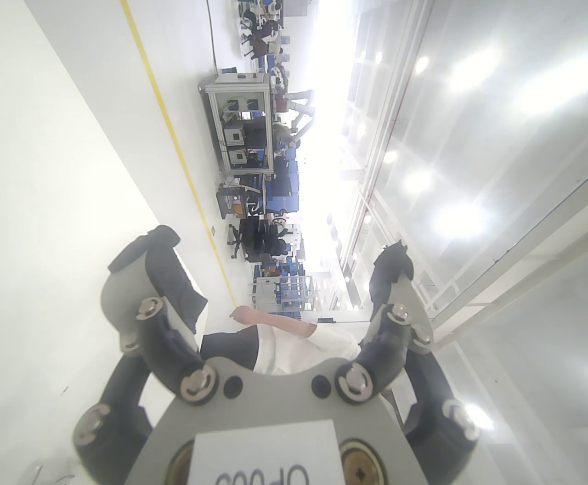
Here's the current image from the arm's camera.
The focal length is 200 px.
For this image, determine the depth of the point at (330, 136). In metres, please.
5.90
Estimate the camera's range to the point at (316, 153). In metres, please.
6.11
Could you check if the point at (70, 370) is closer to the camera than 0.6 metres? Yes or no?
yes
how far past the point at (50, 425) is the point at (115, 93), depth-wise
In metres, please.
1.04
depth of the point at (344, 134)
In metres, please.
6.25
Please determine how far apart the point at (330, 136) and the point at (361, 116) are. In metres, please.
1.16
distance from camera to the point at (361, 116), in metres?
6.02
